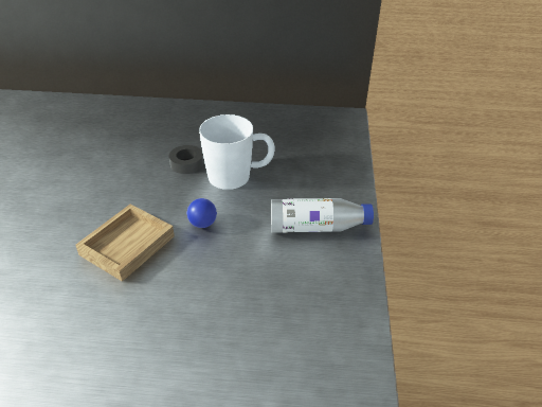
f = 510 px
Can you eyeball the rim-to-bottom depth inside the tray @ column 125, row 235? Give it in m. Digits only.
0.013
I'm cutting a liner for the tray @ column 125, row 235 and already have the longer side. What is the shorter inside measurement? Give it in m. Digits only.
0.069
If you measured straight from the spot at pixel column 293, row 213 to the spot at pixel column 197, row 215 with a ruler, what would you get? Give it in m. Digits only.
0.135
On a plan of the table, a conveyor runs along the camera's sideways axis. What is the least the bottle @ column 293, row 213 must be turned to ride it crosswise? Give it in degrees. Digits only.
87
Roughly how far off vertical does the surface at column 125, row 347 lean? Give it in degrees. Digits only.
90
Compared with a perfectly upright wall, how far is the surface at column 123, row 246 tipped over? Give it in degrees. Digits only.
90
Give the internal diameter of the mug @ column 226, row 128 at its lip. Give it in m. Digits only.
0.079
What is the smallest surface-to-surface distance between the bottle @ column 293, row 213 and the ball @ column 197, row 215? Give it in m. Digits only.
0.079
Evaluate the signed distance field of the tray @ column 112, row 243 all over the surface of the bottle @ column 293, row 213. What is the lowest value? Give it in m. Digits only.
0.140
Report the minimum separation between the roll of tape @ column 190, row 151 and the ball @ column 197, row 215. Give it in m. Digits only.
0.104
